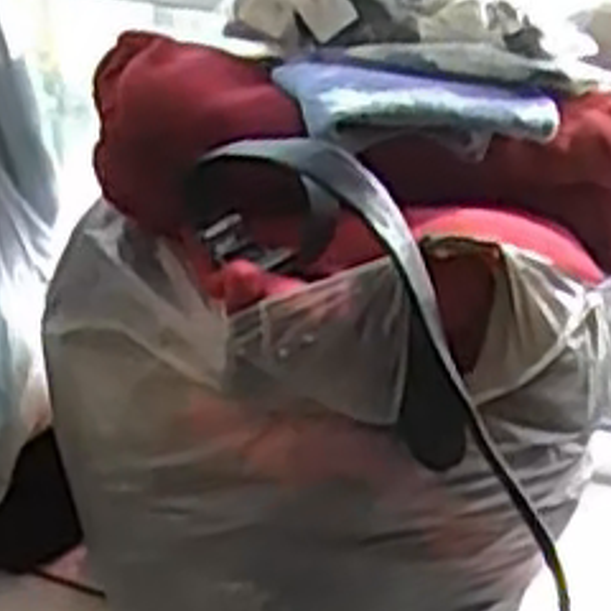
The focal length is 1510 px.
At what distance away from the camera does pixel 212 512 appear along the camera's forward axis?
1.21 meters

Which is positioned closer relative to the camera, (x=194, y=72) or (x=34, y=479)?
(x=194, y=72)

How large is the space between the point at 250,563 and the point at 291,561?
0.04m

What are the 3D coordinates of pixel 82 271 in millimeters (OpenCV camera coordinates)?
(-199, -31, 1356)

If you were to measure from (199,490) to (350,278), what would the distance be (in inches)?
9.03

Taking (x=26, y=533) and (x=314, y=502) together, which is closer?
(x=314, y=502)

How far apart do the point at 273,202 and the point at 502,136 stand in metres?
0.21

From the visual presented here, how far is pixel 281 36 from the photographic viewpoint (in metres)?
1.31

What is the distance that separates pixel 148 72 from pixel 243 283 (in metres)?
0.23

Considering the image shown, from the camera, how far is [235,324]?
1.08m

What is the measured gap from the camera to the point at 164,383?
3.944 ft

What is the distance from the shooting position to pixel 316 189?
1.06 metres

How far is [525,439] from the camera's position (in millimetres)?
1179

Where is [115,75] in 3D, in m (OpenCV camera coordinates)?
(-0.159, -0.194, 1.262)

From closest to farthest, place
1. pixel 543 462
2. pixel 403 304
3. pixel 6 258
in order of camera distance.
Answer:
pixel 403 304 < pixel 543 462 < pixel 6 258

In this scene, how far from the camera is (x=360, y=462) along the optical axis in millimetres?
1138

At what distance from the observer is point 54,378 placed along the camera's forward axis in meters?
1.38

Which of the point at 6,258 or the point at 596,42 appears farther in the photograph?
the point at 6,258

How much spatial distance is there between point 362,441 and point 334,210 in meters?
0.18

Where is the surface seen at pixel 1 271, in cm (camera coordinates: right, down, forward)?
(-30.0, -3.4, 149.3)

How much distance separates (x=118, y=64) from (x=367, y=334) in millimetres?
347

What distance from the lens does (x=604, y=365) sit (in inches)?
48.23

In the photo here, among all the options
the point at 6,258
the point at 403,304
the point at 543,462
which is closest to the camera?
the point at 403,304
